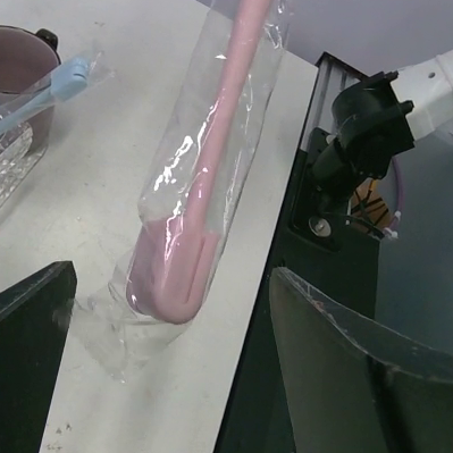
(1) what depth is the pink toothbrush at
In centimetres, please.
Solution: 11.4
